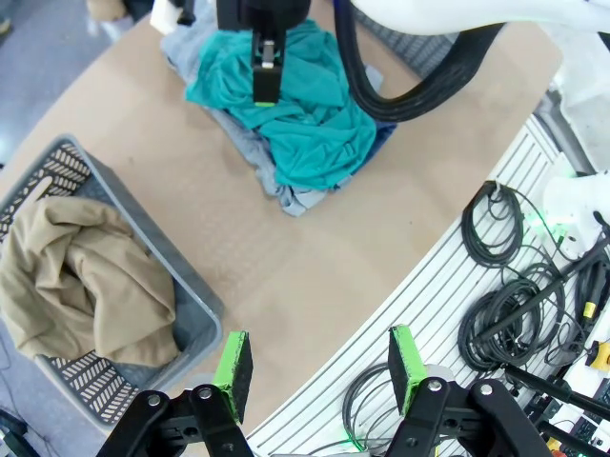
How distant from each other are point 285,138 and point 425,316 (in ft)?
1.519

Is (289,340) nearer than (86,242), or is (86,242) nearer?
(86,242)

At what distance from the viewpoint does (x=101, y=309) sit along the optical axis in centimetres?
34.8

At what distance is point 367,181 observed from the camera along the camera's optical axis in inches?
19.55

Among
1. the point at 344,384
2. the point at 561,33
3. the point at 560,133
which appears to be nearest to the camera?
the point at 344,384

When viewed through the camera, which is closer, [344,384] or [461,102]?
[461,102]

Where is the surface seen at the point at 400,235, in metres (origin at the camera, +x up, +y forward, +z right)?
(-0.009, 0.501, 0.143)

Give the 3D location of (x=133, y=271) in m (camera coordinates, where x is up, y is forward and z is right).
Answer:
(-0.050, 0.376, -0.202)

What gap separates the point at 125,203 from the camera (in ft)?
1.181

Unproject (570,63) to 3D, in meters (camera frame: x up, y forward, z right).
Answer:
(0.866, 1.268, 1.387)

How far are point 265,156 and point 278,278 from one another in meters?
0.167

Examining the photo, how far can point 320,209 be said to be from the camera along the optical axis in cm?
48.7

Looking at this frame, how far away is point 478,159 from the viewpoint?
522 millimetres

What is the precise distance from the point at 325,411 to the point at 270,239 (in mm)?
389

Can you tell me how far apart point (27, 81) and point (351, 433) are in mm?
1974

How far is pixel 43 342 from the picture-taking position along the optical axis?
32.7 cm

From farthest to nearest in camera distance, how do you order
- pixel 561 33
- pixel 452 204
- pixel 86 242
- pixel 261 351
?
pixel 561 33 > pixel 452 204 > pixel 261 351 > pixel 86 242

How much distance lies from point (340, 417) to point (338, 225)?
0.409 m

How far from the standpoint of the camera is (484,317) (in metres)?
0.649

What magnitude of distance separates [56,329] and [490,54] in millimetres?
840

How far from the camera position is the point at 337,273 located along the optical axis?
48.8 centimetres

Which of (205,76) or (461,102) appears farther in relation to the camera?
(461,102)

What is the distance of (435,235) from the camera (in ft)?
1.668
